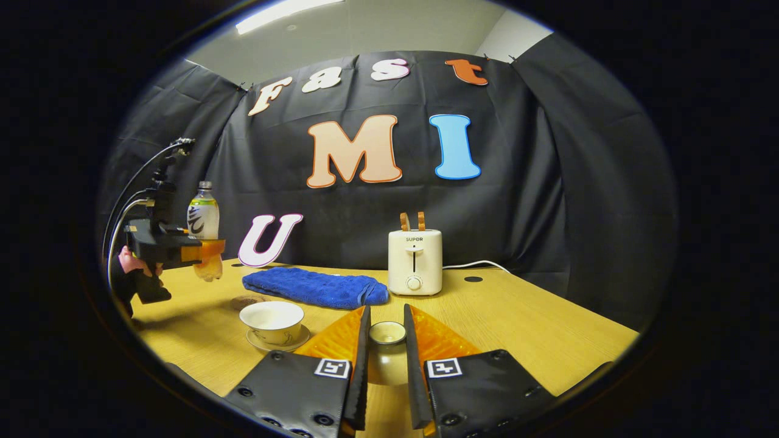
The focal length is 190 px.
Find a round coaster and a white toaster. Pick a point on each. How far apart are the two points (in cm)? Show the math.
Round coaster: pixel (255, 341), depth ≈ 16.7 cm
White toaster: pixel (415, 256), depth ≈ 42.5 cm
Difference across the image ≈ 25.4 cm
Depth difference = 42.5 - 16.7 = 25.8 cm
Total distance = √(difference across the image² + depth difference²) = √(25.4² + 25.8²) = 36.2 cm
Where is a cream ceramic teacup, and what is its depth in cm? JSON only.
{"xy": [271, 318], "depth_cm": 20.9}
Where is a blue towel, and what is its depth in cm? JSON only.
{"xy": [299, 285], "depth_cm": 41.6}
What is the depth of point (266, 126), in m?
0.794
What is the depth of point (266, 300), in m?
0.358
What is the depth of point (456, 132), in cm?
63.2
